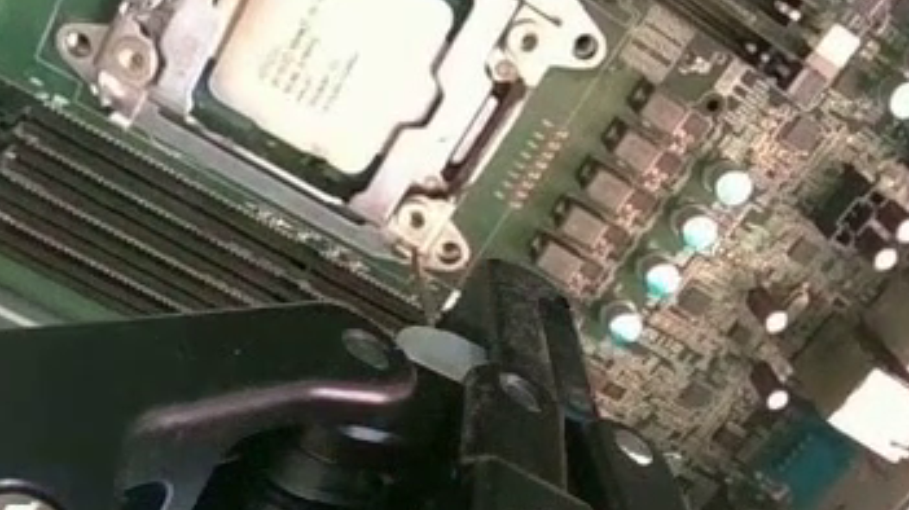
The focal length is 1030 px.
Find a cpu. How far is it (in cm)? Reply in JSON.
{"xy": [335, 53], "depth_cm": 21.9}
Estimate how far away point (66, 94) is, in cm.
23.0
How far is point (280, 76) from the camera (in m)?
0.221
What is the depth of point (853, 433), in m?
0.242
